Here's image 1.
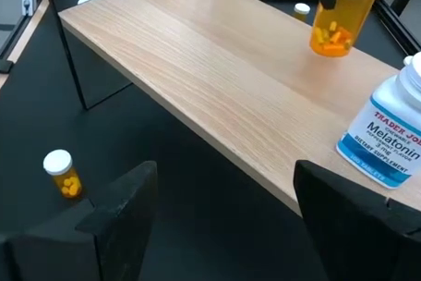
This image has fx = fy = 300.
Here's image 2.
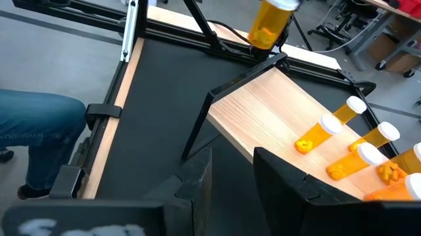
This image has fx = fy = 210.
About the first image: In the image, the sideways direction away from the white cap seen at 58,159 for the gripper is right.
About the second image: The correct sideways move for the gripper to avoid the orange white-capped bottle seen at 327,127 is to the left.
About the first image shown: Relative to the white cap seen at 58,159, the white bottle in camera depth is closer.
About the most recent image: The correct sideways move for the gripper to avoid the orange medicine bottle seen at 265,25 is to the left.
